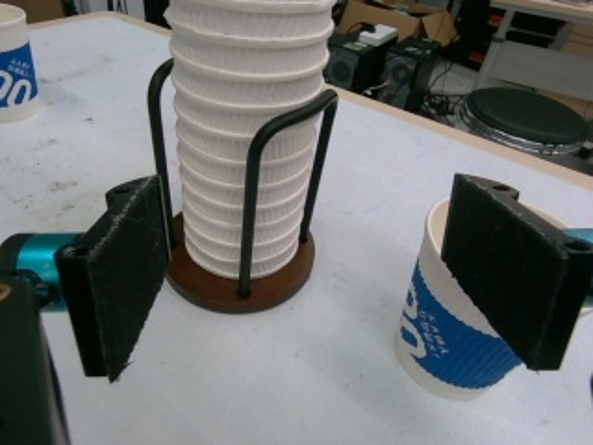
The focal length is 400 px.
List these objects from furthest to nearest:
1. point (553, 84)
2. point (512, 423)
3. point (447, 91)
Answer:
point (447, 91) → point (553, 84) → point (512, 423)

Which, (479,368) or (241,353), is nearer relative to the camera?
(479,368)

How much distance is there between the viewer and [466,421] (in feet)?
0.710

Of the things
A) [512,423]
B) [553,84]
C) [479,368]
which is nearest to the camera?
[479,368]

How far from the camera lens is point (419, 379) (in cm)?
22.6

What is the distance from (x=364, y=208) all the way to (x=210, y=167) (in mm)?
174

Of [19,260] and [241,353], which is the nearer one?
[19,260]

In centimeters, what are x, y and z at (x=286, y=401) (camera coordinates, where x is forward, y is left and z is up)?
(21.1, 0.6, -9.4)

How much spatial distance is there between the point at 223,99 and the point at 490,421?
8.41 inches

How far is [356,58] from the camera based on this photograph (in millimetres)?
1603

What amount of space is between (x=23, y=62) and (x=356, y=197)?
1.098 ft

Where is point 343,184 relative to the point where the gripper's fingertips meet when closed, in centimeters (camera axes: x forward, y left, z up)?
(25.5, -4.0, 4.1)

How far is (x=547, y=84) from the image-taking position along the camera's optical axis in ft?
5.438

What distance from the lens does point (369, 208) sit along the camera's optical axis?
0.345 metres

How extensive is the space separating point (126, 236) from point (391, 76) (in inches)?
73.23

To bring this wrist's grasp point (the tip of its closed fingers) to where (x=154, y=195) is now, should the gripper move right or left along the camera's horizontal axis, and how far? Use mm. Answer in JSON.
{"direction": "left", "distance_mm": 38}

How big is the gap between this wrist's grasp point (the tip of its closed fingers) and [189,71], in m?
0.112

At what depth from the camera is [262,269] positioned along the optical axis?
25.0cm

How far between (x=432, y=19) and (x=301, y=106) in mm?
2644

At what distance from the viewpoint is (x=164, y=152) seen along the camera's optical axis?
8.82 inches

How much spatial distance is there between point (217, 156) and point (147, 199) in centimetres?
10.6

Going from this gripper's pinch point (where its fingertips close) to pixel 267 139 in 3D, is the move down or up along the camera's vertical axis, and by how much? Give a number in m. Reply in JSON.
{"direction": "up", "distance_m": 0.042}

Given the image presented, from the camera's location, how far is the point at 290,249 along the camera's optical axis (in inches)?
10.28

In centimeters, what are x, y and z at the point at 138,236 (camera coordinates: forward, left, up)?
(8.8, 3.5, -0.3)

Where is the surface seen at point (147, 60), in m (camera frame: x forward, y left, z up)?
(0.539, 0.205, 0.223)

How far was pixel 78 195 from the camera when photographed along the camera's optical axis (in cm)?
31.2
